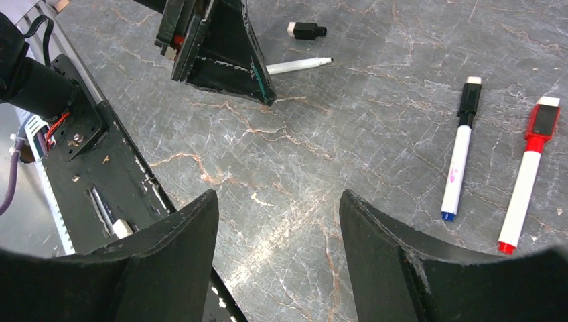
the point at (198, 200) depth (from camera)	124 millimetres
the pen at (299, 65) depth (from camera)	295 millimetres
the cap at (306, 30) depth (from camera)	294 millimetres
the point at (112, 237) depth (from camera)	300 millimetres
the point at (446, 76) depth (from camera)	240 millimetres
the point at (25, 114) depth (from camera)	433 millimetres
